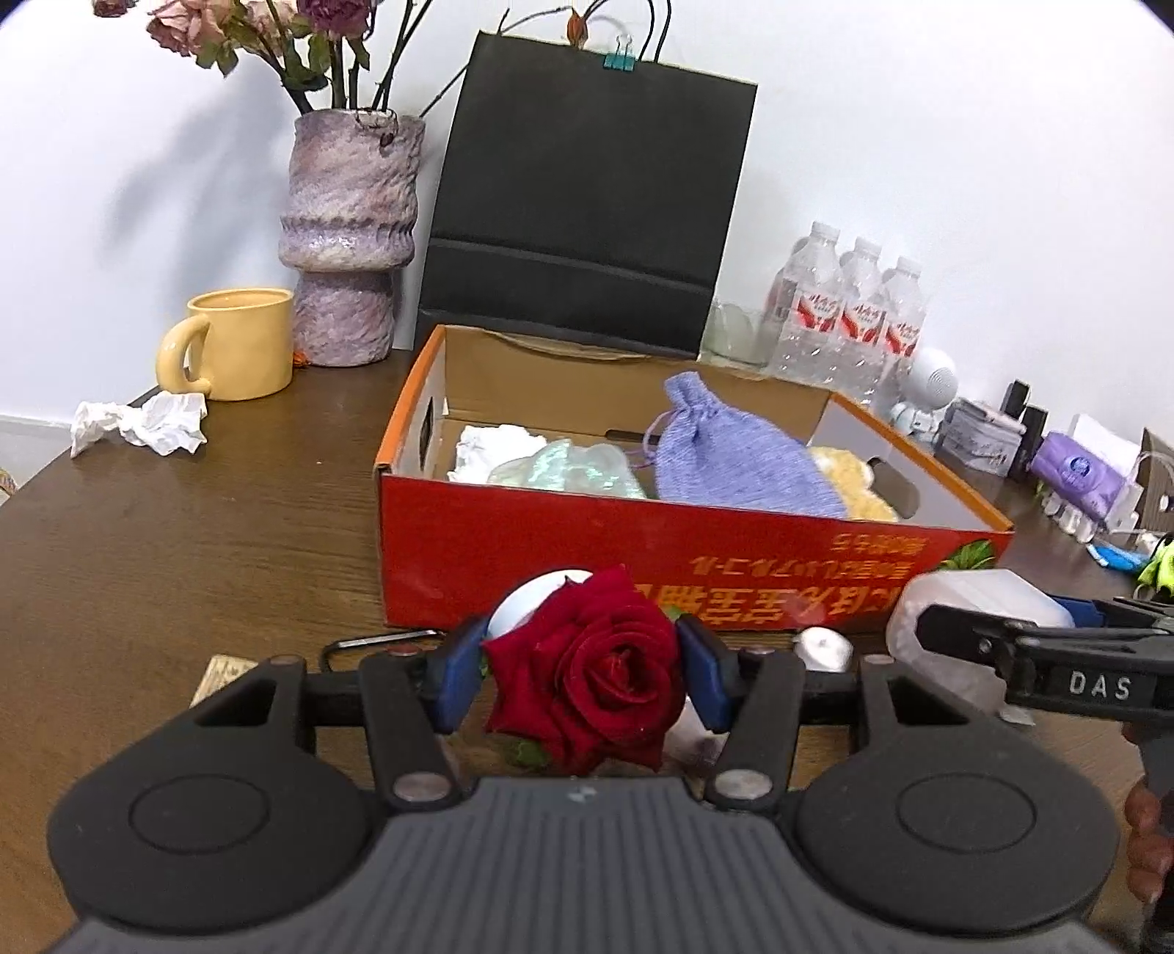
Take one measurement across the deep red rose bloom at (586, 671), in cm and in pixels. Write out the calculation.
Physical size: about 4.5 cm
Edges: (495, 678), (680, 665)
Apparent size = sqrt((680 - 495)^2 + (678 - 665)^2) = 185 px
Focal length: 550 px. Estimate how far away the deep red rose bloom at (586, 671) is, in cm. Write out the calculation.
Depth = focal length * physical size / apparent size = 550 * 4.5 / 185 = 13.4 cm
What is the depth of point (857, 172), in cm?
50.7
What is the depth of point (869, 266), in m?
0.530
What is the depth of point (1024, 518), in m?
0.495
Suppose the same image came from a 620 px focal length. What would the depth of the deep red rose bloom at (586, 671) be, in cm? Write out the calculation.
Depth = focal length * physical size / apparent size = 620 * 4.5 / 185 = 15.1 cm
